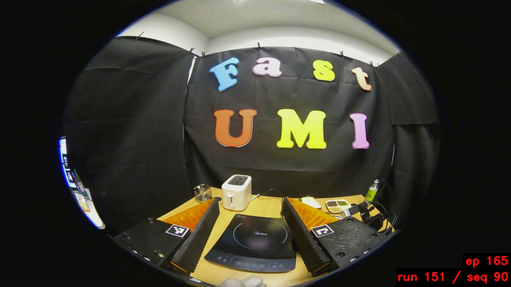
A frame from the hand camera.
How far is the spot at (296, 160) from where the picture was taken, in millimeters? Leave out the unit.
789
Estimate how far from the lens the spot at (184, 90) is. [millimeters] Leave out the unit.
807
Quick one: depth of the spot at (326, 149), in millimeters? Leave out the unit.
755
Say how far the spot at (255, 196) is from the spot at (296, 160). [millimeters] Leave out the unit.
366
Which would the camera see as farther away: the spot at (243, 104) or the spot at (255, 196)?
spot at (243, 104)
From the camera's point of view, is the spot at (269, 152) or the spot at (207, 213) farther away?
spot at (269, 152)
